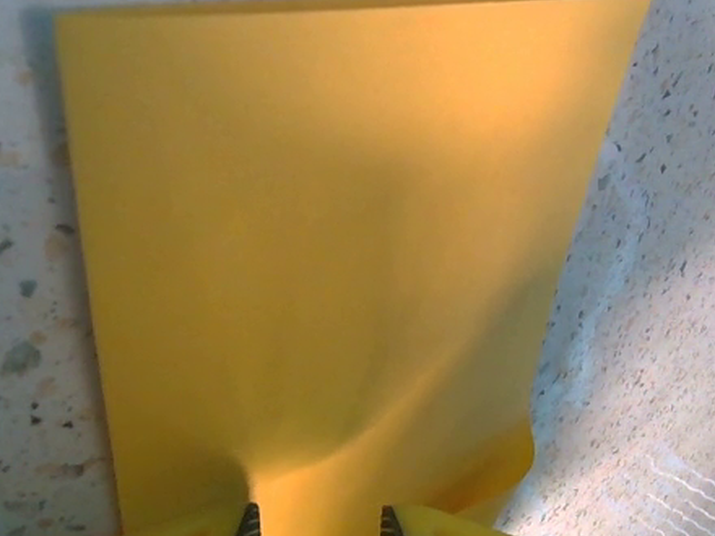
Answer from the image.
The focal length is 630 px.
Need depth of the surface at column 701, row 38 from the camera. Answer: 5.4 in
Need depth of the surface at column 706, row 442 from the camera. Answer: 12.6 in
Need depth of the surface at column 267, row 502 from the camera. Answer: 3.7 in
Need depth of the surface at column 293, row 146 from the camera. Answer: 2.8 in
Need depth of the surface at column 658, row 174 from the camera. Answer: 5.9 in
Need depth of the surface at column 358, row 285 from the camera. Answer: 3.5 in
